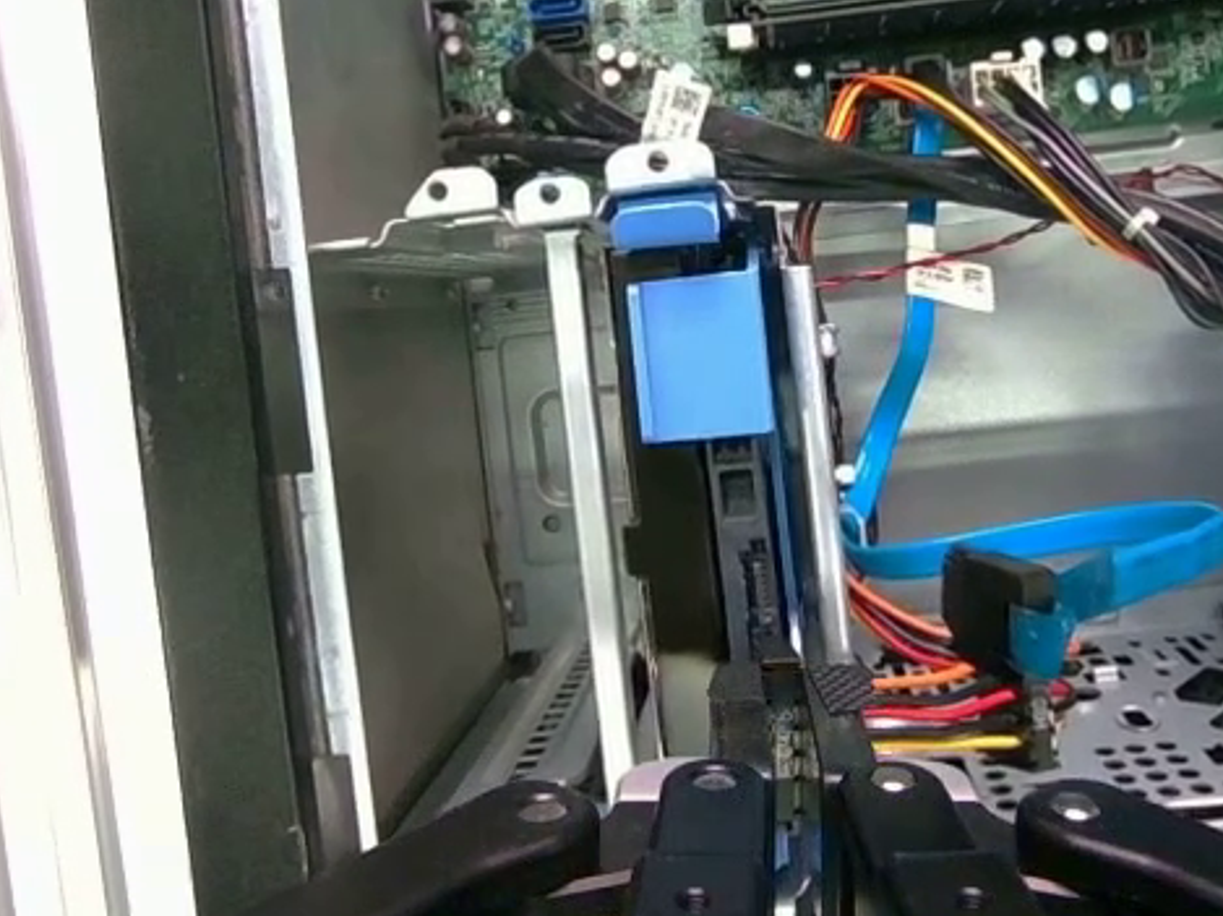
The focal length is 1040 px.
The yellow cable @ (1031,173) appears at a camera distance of 247 mm.
